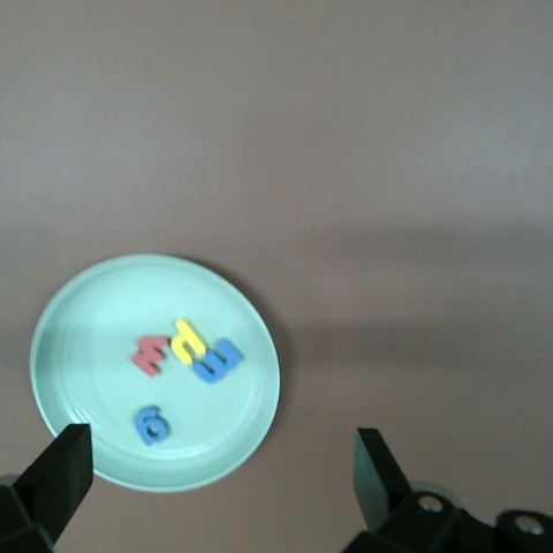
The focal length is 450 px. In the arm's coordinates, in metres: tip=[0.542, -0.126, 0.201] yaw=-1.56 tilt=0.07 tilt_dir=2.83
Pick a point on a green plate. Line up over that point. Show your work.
Green plate: at (125, 300)
Where the gripper would land: (245, 321)
Error right in the picture ≈ -0.098 m
Error up in the picture ≈ 0.017 m
Picture right, in the arm's axes = (cos(yaw), sin(yaw)) = (cos(-1.56), sin(-1.56)) = (0.011, -1.000)
Picture up, in the arm's axes = (-sin(yaw), cos(yaw)) = (1.000, 0.011)
Move = error right · picture right + error up · picture up = -0.098 · (0.011, -1.000) + 0.017 · (1.000, 0.011) = (0.016, 0.098) m
Target = tip + move = (0.542, -0.126) + (0.016, 0.098) = (0.558, -0.028) m
Distance to move = √(0.016² + 0.098²) = 0.099 m
Lined up to begin with (within 0.02 m)? 0.099 ≥ 0.02, so no
